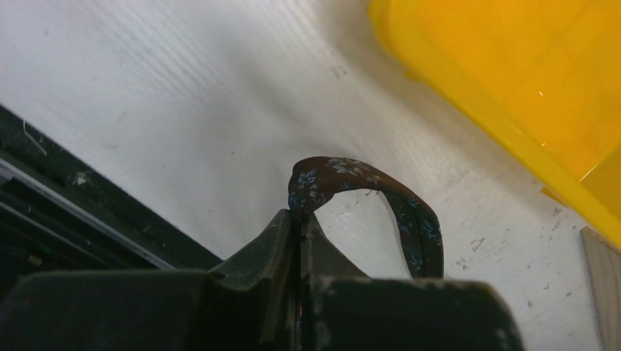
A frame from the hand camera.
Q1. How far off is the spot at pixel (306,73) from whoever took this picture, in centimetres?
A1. 17.3 centimetres

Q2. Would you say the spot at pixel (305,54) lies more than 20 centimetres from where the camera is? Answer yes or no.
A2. no

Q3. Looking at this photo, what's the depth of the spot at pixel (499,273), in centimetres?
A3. 28.3 centimetres

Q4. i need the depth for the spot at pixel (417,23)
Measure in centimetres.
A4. 11.1 centimetres

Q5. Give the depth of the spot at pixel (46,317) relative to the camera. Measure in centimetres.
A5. 3.1 centimetres

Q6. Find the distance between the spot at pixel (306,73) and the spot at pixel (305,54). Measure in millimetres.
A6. 10 millimetres

